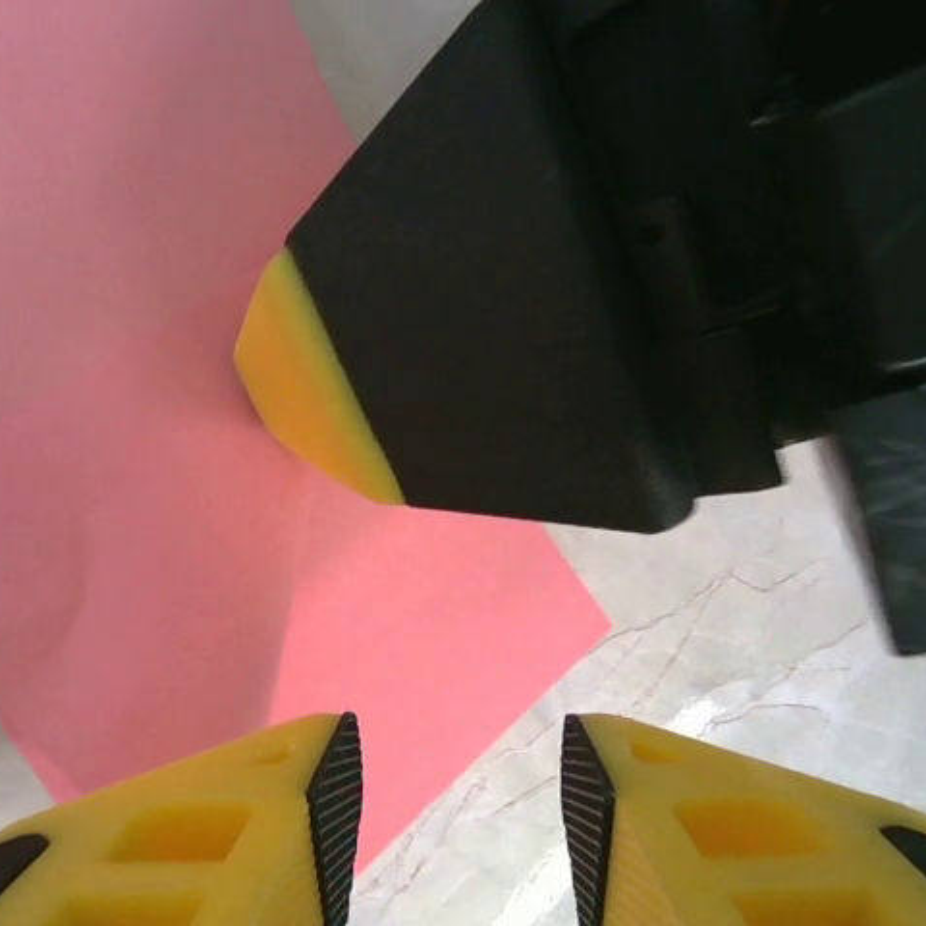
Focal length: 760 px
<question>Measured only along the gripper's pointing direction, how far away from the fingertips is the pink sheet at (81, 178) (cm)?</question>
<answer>Measured along the approach axis, the fingertips are short of the pink sheet at (81, 178) by 5.1 cm.</answer>
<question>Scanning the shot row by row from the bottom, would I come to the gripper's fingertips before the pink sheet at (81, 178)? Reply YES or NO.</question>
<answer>YES.</answer>
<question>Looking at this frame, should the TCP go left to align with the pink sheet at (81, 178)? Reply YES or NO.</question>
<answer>YES</answer>
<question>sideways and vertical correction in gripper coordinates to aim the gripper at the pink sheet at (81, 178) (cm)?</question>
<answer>To center the pink sheet at (81, 178) on the tool axis, the gripper moves 5.6 cm to the left and 6.2 cm up.</answer>
